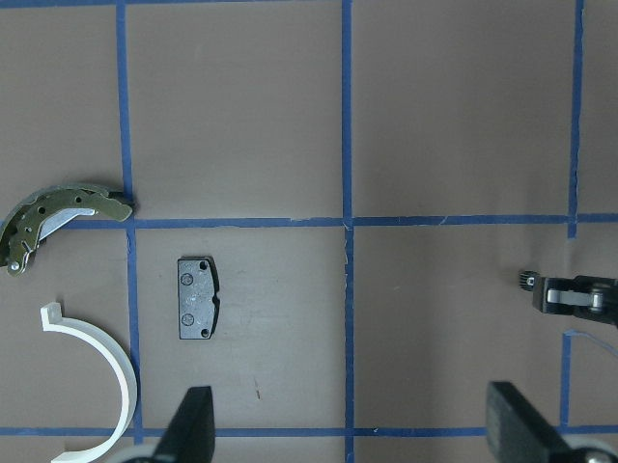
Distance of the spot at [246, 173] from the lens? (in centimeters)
48.5 cm.
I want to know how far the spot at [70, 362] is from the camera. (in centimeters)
50.5 cm.
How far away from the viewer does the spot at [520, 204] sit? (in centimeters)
48.3 cm.
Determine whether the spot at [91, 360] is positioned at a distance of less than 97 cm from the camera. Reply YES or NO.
YES.
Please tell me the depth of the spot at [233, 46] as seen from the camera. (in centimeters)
47.4 cm.
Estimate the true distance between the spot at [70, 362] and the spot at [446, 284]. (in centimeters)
43.1 cm.
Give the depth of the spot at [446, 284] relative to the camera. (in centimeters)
49.2 cm.
